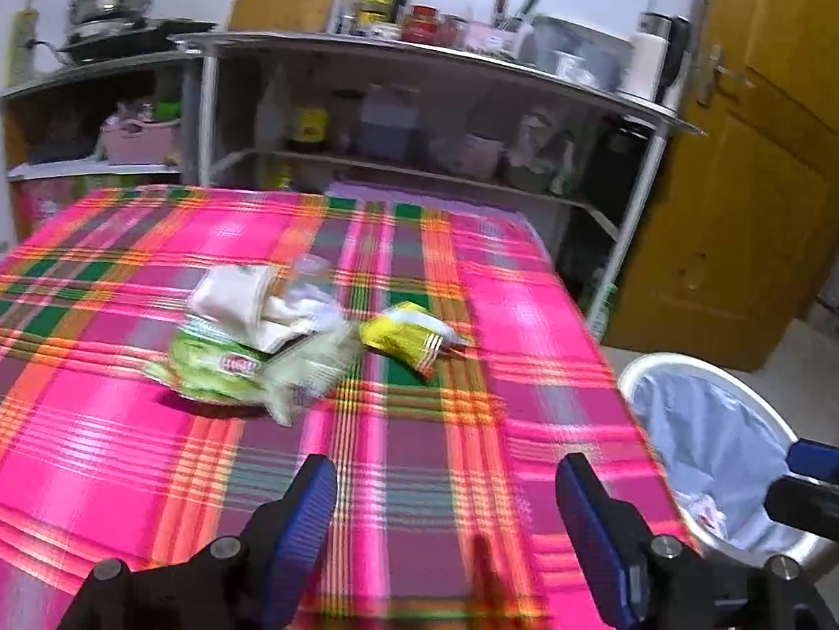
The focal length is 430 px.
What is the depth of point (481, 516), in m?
0.19
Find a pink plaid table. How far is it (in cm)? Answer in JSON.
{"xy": [103, 454], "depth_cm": 16.2}
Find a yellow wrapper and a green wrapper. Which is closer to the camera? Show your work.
Yellow wrapper: pixel (409, 338), depth ≈ 26.2 cm
Green wrapper: pixel (212, 359), depth ≈ 19.7 cm
Comparison: 19.7 < 26.2
Answer: green wrapper
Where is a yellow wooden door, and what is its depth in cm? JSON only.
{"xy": [771, 137], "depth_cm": 89.0}
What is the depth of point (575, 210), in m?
1.31
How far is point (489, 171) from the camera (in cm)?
114.3
